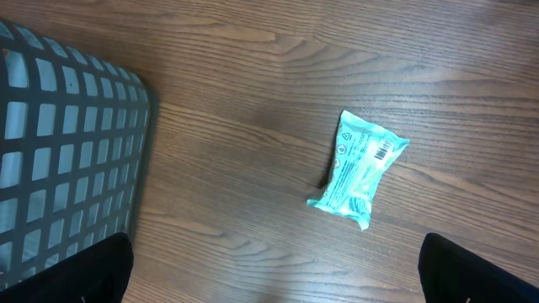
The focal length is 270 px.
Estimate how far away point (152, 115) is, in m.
0.40
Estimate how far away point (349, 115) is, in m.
0.34
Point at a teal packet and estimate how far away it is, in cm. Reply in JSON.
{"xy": [369, 147], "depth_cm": 32.6}
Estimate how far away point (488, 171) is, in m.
0.33
